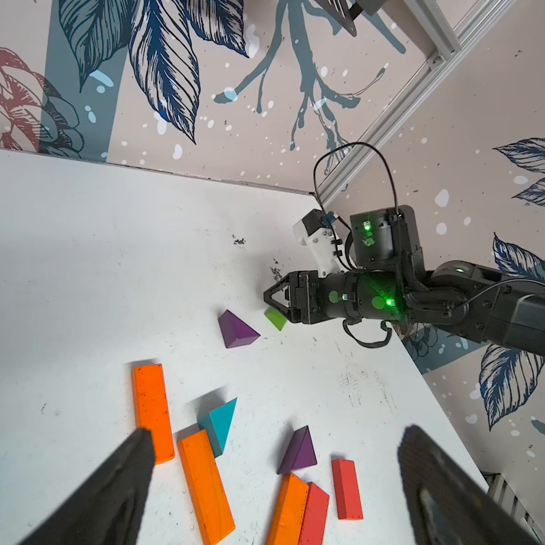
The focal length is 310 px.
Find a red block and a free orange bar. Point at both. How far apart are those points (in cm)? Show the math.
Red block: pixel (348, 502), depth ≈ 38.2 cm
Free orange bar: pixel (197, 453), depth ≈ 31.0 cm
Offset in the image plane ≈ 19.8 cm
Depth offset = 38.2 - 31.0 = 7.2 cm
Total distance = √(offset in the image plane² + depth offset²) = √(19.8² + 7.2²) = 21.1 cm
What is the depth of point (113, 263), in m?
0.386
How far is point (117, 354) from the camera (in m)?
0.331
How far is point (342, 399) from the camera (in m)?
0.490
